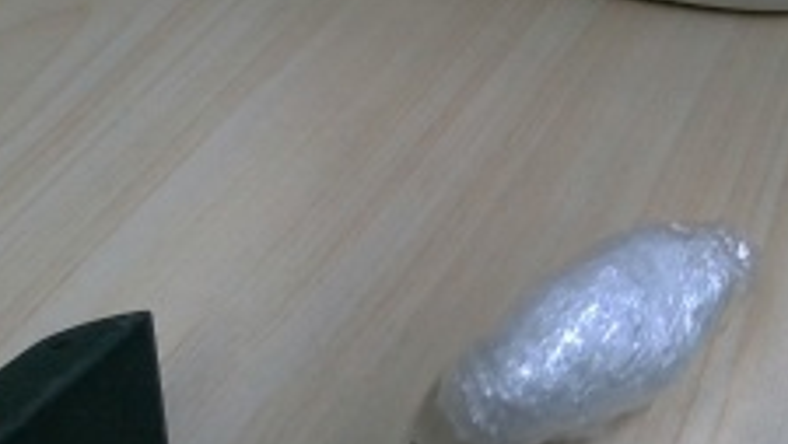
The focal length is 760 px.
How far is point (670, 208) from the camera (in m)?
0.15
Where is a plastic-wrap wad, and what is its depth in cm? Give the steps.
Position in the image: (604, 337)
Endpoints: (560, 278), (646, 401)
Apparent size = √((646 - 560)² + (401 - 278)²) = 150 px
Real size ≈ 2.3 cm
Distance from the camera = focal length × real size / apparent size = 760 × 2.3 / 150 = 11.7 cm
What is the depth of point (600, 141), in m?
0.15
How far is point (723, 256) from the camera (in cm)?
12.1
